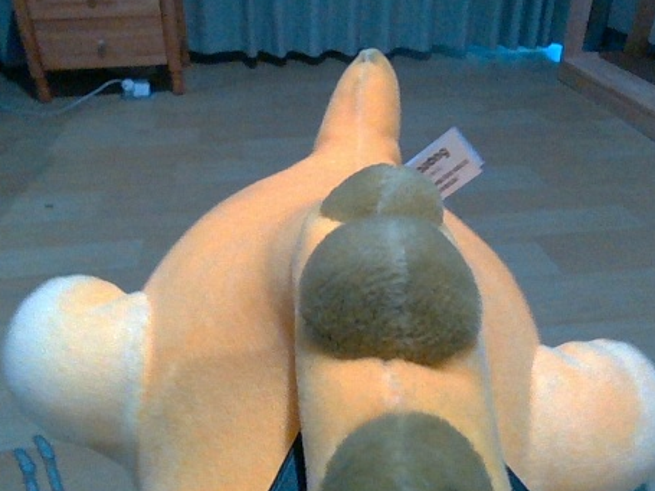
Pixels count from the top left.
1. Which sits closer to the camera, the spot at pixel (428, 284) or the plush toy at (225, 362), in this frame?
spot at pixel (428, 284)
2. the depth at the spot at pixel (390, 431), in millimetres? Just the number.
64
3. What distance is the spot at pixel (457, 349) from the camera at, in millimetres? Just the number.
72
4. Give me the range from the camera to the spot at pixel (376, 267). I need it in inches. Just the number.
2.8
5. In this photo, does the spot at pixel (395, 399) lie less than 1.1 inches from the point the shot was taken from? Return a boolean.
false
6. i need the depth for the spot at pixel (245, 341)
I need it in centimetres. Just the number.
12.2
